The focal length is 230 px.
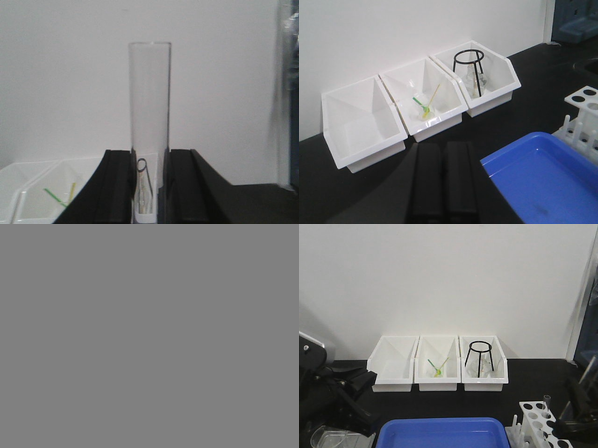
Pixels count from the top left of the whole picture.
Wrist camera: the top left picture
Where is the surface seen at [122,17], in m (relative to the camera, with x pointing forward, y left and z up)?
(0.643, 0.076, 0.243)

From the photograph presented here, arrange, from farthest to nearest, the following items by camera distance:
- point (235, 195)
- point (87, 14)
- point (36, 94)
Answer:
1. point (36, 94)
2. point (87, 14)
3. point (235, 195)

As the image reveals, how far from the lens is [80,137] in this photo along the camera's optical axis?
2.301ft

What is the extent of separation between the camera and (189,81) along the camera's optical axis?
0.650 meters

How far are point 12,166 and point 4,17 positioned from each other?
0.444 meters

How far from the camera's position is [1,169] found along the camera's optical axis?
0.736m

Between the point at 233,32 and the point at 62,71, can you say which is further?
the point at 62,71

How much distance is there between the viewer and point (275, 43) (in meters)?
0.618

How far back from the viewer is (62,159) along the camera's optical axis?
71.6 centimetres

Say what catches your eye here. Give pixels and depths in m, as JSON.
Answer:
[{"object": "tube", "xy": [149, 103], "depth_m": 0.106}]

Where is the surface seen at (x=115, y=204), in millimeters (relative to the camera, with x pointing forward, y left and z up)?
(74, 11, -32)

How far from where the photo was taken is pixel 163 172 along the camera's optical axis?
3.96 inches

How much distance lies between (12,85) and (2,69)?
0.057 meters

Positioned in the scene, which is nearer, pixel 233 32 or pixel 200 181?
pixel 200 181

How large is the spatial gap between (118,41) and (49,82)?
23.7 cm

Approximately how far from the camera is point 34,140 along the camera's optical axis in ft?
2.348

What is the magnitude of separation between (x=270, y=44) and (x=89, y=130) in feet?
1.819

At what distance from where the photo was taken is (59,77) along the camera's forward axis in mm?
683
